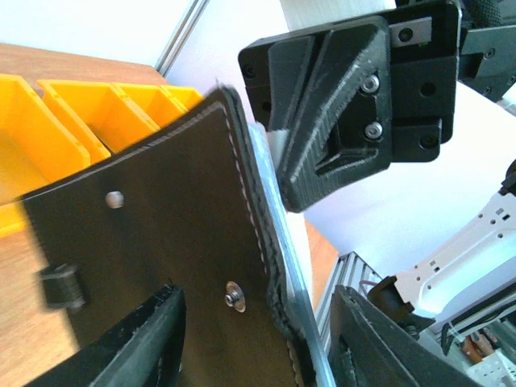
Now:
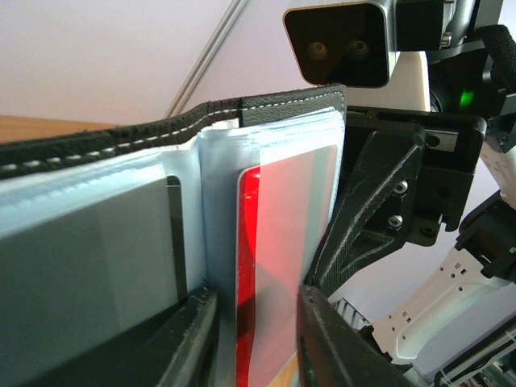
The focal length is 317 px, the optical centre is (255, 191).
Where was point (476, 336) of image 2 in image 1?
[489, 290]
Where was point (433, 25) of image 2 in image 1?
out of view
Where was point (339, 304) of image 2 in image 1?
[348, 258]
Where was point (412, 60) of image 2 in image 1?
out of view
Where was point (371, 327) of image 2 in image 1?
[394, 278]
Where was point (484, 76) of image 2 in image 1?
out of view
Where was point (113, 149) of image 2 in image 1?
moved
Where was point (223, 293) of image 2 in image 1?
moved
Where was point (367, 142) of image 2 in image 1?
moved
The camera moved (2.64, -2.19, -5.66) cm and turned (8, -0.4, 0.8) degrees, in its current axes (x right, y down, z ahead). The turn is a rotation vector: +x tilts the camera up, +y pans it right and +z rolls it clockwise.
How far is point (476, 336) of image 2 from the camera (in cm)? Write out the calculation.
In image 1: (489, 290)
Lens distortion: small
With the camera's turn undone = (489, 290) rotated by (-8, 0.4, -0.8) degrees = (507, 338)
Disparity in x = 507 - 476 = 31 px
Pixels from centre = 507 - 255 = 252 px
Depth = (focal length * move right - pixels from centre * move ahead) / disparity = (317 * 2.64 - 252 * (-5.66)) / 31 = (836.88 - (-1426.32)) / 31 = 2263.2 / 31 = 73.0 cm
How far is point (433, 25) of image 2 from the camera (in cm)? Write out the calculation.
In image 1: out of view, so can't triangulate
Depth ≈ 11.9 cm
